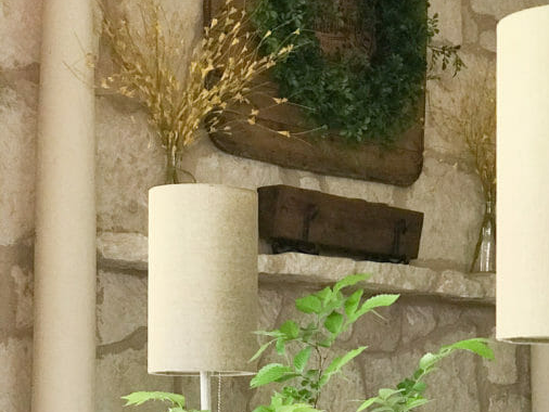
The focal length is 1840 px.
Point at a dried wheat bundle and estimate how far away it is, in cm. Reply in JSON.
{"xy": [187, 69], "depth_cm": 391.9}
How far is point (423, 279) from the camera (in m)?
4.263
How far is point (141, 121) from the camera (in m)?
3.846
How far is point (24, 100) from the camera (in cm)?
360.8
